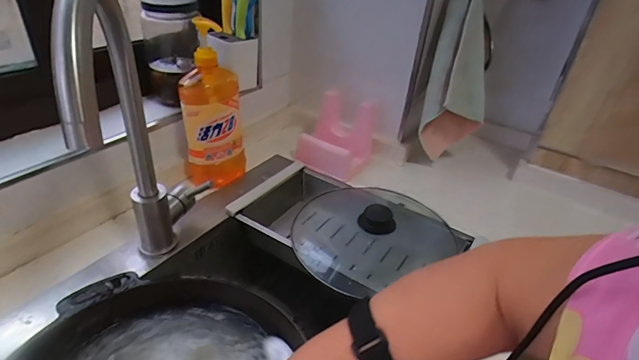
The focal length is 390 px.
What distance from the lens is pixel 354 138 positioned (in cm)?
82.2

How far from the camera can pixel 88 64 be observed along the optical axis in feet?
0.860

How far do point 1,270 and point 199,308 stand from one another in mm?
260

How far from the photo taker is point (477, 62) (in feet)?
2.453

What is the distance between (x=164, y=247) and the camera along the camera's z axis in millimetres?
557

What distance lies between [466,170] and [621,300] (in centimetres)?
65.8

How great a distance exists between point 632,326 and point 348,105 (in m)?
0.640

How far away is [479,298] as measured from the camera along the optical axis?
0.990ft

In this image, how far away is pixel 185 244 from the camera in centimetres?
57.9

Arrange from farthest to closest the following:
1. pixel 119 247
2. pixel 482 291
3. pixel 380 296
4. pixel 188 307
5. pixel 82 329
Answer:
pixel 119 247 > pixel 188 307 > pixel 82 329 > pixel 380 296 > pixel 482 291

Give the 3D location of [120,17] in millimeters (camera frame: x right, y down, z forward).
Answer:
(-194, -158, 377)

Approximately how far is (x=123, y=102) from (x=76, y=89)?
191 millimetres

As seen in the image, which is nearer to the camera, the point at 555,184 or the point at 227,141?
the point at 227,141

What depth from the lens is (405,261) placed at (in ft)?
2.180

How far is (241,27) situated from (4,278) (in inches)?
21.20

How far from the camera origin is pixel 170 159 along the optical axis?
70.7 centimetres

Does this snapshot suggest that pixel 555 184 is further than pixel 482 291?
Yes

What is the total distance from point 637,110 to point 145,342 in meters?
0.810

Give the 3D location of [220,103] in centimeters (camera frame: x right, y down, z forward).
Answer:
(-17.0, -13.1, 66.3)

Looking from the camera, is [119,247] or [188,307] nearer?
[188,307]

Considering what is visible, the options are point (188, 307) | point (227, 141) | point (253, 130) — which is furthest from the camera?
point (253, 130)

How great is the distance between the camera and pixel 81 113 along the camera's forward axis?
260 mm

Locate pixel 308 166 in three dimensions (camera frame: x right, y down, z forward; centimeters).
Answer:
(-2.2, -2.7, 78.7)
